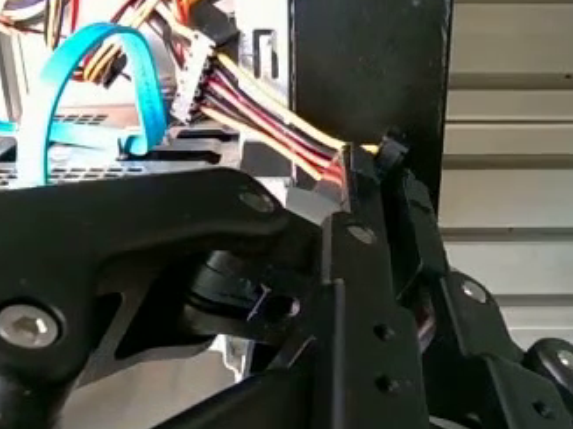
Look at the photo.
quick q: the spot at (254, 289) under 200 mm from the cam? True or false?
true

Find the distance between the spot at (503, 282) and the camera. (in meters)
0.38 m

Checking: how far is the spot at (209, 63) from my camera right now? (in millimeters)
160 mm

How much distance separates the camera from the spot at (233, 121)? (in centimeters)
17 cm

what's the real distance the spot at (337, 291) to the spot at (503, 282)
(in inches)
12 in

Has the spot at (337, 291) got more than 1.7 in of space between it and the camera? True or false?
true

